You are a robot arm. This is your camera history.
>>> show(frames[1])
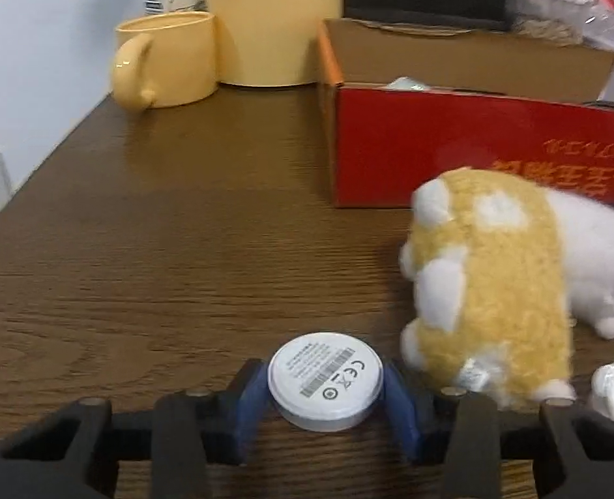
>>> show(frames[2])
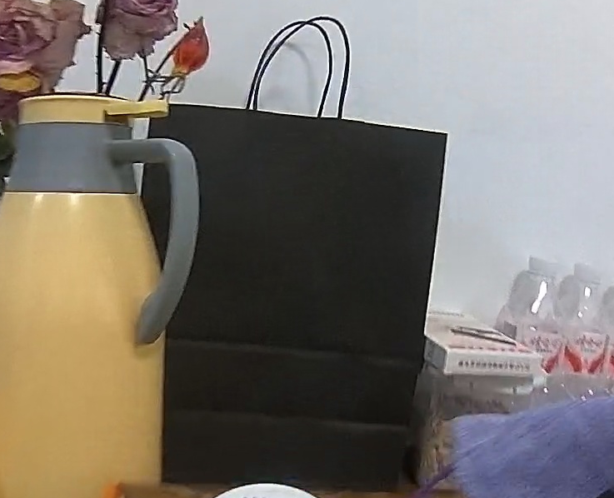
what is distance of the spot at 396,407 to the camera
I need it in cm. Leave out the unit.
54.1
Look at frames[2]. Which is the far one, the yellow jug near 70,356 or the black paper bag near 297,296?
black paper bag
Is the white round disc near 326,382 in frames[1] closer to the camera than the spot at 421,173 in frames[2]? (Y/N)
Y.
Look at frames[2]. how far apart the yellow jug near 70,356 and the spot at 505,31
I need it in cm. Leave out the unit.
55.8
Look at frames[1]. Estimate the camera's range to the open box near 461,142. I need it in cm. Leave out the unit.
24.5
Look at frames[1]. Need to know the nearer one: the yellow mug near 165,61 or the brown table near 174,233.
brown table
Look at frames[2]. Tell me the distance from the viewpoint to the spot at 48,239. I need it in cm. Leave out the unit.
35.8
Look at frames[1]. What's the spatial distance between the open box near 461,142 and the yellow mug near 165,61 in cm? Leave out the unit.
27.9
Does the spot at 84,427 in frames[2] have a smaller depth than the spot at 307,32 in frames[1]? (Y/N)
Y.
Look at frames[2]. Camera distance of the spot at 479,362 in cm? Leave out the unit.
50.4
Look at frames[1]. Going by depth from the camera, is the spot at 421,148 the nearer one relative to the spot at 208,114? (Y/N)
Y.
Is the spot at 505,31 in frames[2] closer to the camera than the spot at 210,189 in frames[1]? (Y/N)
N.
